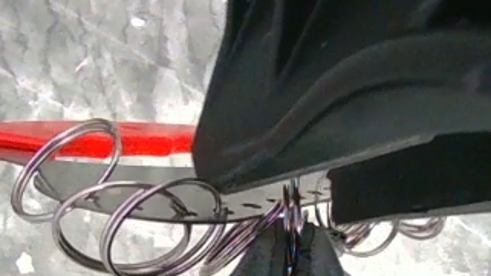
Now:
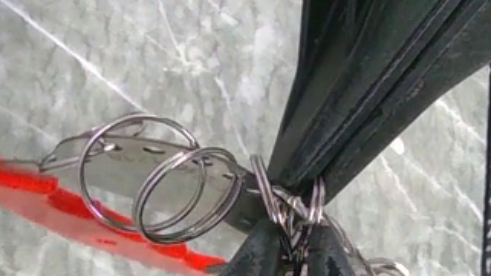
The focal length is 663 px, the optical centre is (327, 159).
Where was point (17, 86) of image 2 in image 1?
out of view
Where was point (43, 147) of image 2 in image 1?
out of view
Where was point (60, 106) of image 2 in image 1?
out of view
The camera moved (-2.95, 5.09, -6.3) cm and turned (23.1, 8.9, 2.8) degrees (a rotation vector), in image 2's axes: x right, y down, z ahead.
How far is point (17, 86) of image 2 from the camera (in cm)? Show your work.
In image 1: out of view, so can't triangulate
Depth by eye ≈ 30.2 cm
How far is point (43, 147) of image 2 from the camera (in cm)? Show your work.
In image 1: out of view, so can't triangulate
Depth by eye ≈ 30.2 cm
